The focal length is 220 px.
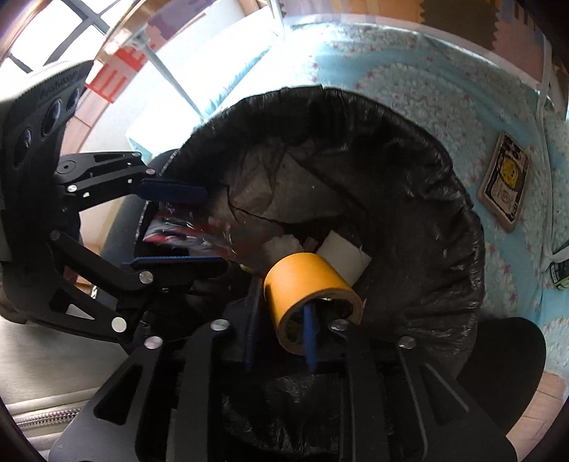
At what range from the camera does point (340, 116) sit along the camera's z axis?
0.11 meters

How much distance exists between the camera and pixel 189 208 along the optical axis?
0.561 feet

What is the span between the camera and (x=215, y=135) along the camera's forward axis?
142mm

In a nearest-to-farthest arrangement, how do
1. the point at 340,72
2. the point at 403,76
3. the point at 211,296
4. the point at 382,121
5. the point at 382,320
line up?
the point at 382,121, the point at 382,320, the point at 211,296, the point at 403,76, the point at 340,72

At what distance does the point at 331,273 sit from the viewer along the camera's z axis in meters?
0.10

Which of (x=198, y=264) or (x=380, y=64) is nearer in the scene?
(x=198, y=264)

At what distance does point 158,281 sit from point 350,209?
180mm

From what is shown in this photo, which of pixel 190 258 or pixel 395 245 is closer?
pixel 190 258

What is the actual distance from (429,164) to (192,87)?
0.64m

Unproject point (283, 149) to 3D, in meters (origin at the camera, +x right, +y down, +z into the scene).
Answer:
(0.000, -0.063, 0.158)

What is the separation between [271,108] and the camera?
12.4 cm

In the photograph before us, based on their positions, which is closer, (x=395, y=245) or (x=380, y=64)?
(x=395, y=245)

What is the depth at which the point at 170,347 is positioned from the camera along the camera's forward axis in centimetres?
6.5

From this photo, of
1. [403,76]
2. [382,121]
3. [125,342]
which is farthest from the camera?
[403,76]

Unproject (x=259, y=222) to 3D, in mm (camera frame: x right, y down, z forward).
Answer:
(-27, -10, 236)

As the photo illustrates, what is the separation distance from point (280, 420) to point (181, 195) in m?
0.17

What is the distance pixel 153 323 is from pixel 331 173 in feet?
0.63

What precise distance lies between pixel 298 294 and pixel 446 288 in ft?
0.24

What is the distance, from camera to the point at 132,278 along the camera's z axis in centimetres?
8.3

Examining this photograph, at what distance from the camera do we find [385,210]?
0.490ft

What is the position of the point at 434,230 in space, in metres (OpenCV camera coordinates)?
(0.079, -0.001, 0.095)

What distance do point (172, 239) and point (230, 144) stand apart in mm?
81

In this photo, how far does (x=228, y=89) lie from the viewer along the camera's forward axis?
0.42 meters
